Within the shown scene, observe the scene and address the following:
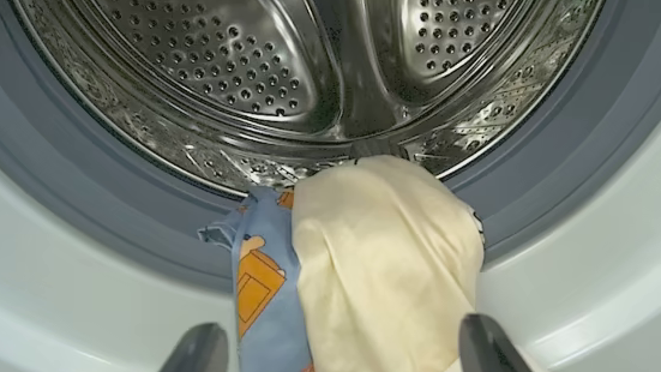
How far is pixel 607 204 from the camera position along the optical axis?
275 millimetres

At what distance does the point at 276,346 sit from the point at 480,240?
4.14 inches

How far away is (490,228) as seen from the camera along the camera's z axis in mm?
276

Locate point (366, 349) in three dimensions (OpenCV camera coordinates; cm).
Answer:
(1.6, 7.5, 26.3)

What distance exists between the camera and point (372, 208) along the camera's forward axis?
278 millimetres

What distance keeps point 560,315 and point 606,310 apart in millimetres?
23

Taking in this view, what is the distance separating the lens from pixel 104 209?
10.16 inches

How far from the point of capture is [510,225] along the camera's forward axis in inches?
10.77

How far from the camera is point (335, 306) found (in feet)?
0.862

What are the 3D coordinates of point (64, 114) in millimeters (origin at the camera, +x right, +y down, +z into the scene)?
(-118, -31, 271)

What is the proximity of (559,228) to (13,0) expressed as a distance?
0.889 ft

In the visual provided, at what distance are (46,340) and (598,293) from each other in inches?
10.93

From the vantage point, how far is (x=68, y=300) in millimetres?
280

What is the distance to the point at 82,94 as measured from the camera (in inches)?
11.86

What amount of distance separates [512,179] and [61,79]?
22.1 cm

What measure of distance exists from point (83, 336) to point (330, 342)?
0.124 meters

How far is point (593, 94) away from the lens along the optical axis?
0.859 ft

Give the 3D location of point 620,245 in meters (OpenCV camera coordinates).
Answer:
(0.145, 0.030, 0.287)
